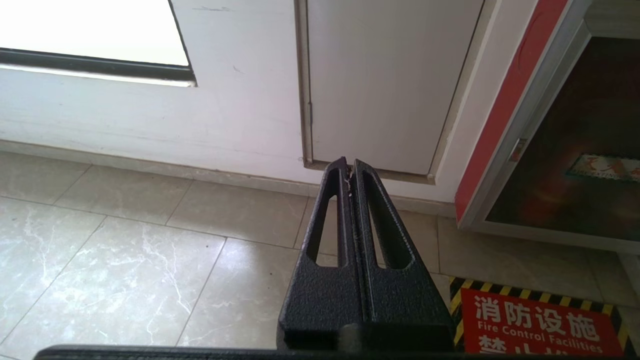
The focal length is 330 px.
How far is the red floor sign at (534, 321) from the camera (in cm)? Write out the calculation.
Actual span: about 51.0 cm
Opposite edges: (463, 320), (611, 324)
Span in pixels = sqrt((611 - 463)^2 + (324 - 320)^2) = 148 px
Distance from the camera = focal length * actual span / span in pixels = 330 * 51.0 / 148 = 113.7 cm
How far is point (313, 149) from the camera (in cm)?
138.0
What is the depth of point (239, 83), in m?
1.18
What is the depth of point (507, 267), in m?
1.28
